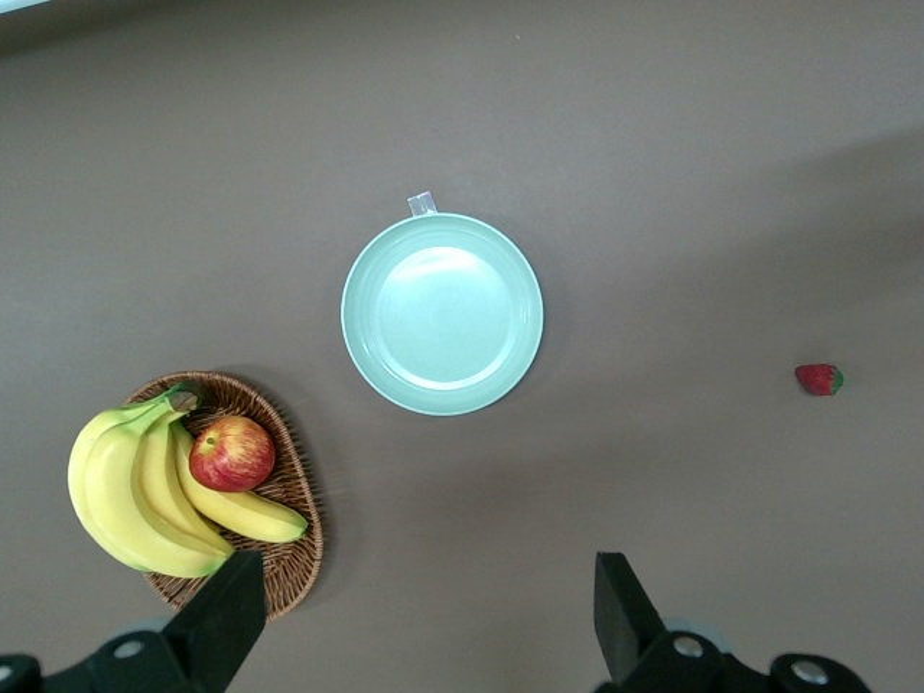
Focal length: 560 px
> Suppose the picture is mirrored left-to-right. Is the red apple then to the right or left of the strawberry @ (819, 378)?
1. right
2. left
1. right
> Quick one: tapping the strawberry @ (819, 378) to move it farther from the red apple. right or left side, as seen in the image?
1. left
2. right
1. left
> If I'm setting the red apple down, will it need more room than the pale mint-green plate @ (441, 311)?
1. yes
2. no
2. no
